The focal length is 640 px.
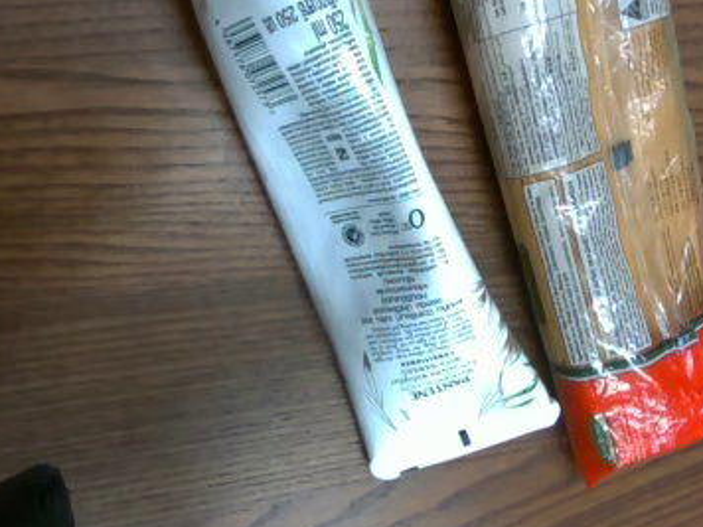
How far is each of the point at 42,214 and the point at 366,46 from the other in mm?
117

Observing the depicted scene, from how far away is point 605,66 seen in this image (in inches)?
8.52

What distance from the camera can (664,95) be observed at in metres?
0.226

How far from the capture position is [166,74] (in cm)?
21.4

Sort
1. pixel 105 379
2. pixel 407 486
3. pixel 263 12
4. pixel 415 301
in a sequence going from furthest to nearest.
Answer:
pixel 407 486, pixel 105 379, pixel 415 301, pixel 263 12

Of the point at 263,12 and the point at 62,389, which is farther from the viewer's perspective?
the point at 62,389

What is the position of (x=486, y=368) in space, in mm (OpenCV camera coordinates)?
(47, 36, 220)

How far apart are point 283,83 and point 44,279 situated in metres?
0.103

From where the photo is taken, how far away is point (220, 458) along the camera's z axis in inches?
9.54

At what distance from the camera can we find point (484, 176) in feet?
0.821

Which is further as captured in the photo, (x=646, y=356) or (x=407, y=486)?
(x=407, y=486)

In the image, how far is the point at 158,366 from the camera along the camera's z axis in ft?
0.756

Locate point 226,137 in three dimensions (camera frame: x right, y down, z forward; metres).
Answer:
(-0.042, -0.043, 0.223)

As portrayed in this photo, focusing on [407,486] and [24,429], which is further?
[407,486]

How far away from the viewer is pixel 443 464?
0.269m

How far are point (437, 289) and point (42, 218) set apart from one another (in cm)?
12.8

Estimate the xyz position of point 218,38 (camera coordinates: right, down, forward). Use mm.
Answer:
(-37, -64, 186)

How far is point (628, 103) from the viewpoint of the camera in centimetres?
22.3

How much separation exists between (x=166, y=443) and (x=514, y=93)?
0.174 meters

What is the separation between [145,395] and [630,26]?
0.697 feet

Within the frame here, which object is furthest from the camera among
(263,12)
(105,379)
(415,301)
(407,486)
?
(407,486)

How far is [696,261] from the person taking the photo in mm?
244

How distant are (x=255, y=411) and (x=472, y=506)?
0.356 feet
